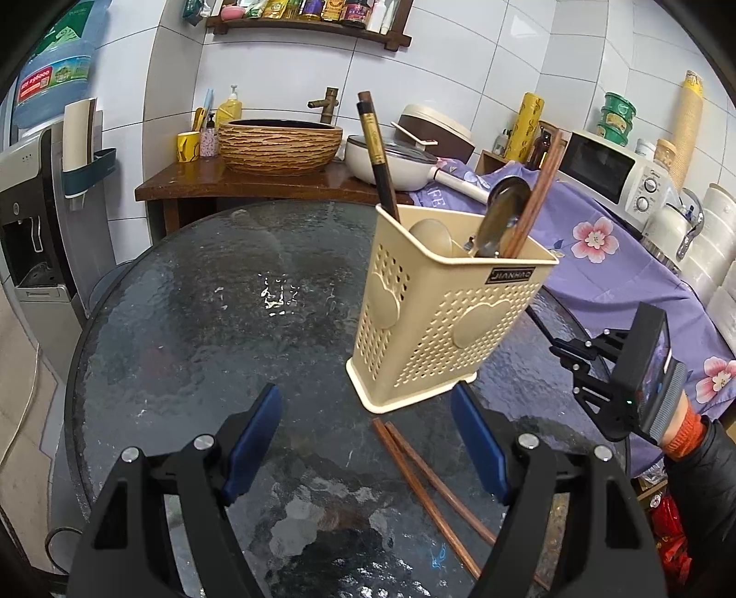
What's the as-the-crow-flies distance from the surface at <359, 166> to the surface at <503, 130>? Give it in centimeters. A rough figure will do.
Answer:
90 cm
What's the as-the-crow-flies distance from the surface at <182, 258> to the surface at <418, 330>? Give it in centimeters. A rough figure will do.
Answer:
36 cm
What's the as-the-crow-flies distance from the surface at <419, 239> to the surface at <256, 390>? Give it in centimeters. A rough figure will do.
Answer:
18 cm
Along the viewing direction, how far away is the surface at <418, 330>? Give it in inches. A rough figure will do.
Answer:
7 in
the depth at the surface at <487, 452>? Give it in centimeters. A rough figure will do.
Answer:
8 cm
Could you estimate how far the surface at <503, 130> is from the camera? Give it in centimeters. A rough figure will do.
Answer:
106 cm
